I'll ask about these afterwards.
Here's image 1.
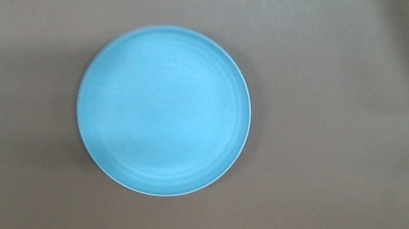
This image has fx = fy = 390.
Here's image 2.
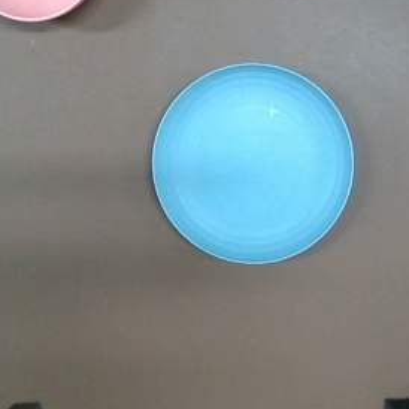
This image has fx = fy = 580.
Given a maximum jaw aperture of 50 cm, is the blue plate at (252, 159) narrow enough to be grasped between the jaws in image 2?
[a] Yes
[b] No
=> a
